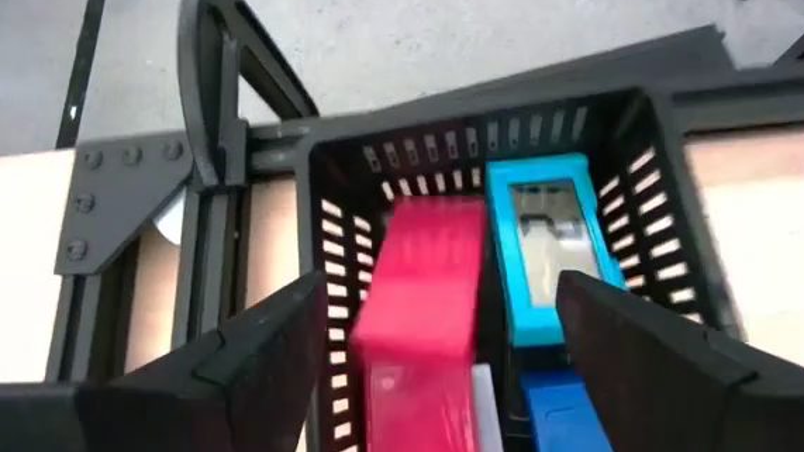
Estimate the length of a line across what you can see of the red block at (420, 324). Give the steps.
True size: about 3.7 cm
Endpoints: (354, 322), (475, 327)
Apparent size = sqrt((475 - 354)^2 + (327 - 322)^2) = 121 px
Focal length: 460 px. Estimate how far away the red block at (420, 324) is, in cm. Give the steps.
Distance = focal length * true size / apparent size = 460 * 3.7 / 121 = 14.1 cm
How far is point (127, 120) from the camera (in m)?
1.276
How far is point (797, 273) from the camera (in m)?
0.153
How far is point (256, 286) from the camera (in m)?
0.189
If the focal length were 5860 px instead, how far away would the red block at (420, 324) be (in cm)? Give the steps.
Distance = focal length * true size / apparent size = 5860 * 3.7 / 121 = 179.2 cm
